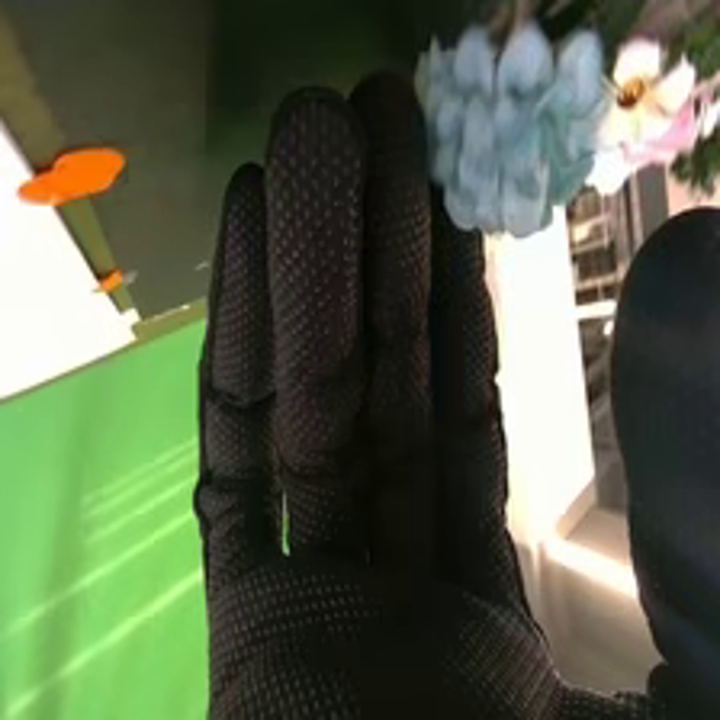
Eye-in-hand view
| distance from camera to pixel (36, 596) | 37.7 in |
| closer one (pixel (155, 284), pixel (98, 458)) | pixel (155, 284) |
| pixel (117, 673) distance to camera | 40.8 in |
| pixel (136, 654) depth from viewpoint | 41.8 in |
